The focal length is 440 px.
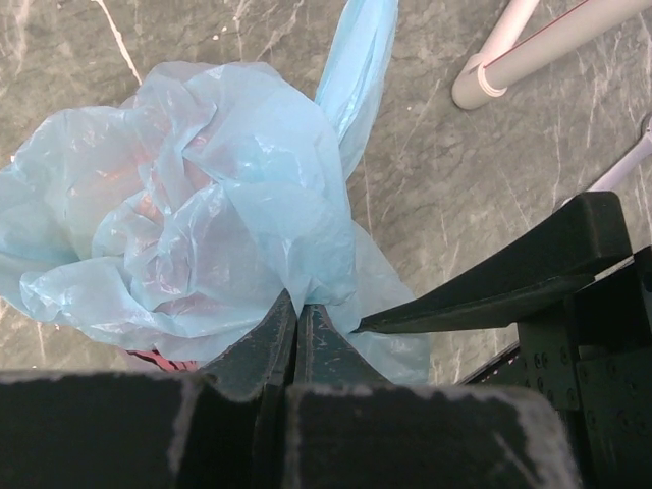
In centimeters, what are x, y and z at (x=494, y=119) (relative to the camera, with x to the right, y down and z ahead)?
(16.9, -12.5, 44.2)

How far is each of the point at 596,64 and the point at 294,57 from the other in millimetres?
358

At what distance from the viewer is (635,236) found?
0.50 meters

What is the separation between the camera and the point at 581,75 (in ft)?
1.60

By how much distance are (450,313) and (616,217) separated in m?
0.07

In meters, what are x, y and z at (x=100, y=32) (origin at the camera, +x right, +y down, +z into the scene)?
(-0.166, -0.157, 0.320)

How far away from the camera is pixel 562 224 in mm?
134

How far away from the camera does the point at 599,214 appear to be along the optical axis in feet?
0.41

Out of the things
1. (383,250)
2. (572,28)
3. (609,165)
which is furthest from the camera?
(609,165)

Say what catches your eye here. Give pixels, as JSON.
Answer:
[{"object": "bag", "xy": [186, 204]}]

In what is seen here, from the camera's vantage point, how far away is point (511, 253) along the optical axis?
6.03 inches

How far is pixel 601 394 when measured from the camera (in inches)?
5.51

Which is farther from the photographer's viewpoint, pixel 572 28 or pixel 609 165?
pixel 609 165

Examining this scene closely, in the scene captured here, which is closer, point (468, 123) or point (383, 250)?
point (383, 250)

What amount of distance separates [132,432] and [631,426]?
0.477 feet

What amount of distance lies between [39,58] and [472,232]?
1.256 ft

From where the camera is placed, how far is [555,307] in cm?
17.0

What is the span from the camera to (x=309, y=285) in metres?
0.14
